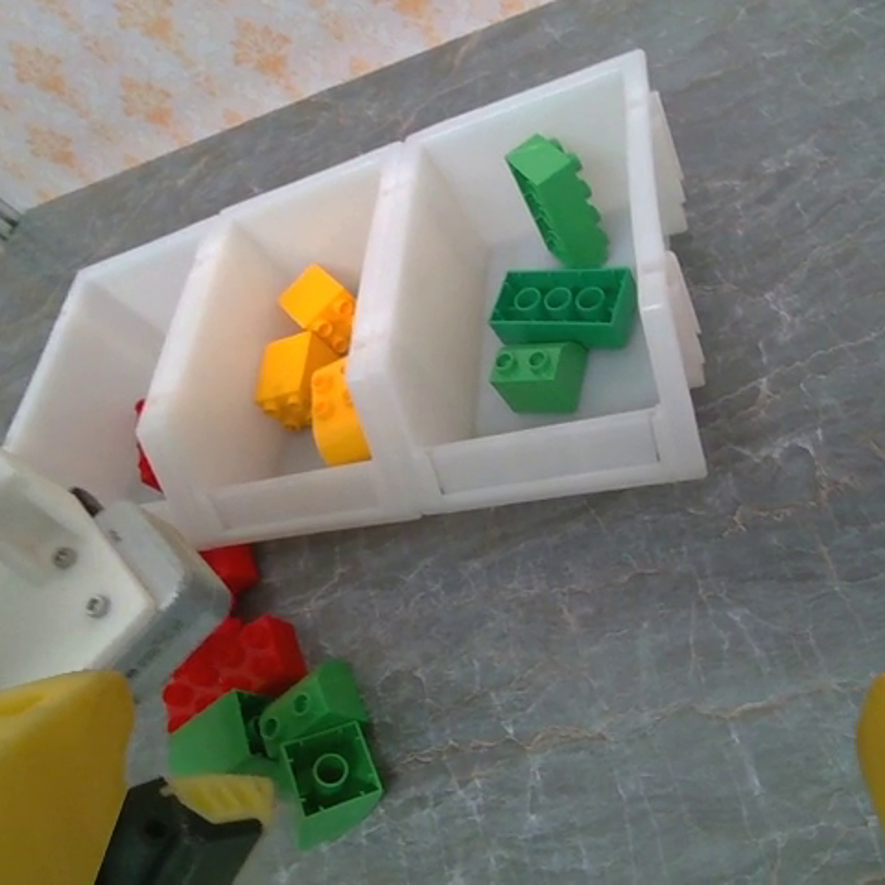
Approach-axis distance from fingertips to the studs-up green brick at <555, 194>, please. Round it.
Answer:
Around 27 cm
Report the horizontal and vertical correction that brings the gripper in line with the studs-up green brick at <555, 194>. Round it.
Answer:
Right by 3 cm, up by 3 cm
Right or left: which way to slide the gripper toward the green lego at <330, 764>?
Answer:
Left
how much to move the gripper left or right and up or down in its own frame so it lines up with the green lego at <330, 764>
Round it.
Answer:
Left by 6 cm, down by 16 cm
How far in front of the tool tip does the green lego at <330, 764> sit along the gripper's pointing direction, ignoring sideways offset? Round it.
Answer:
Around 13 cm
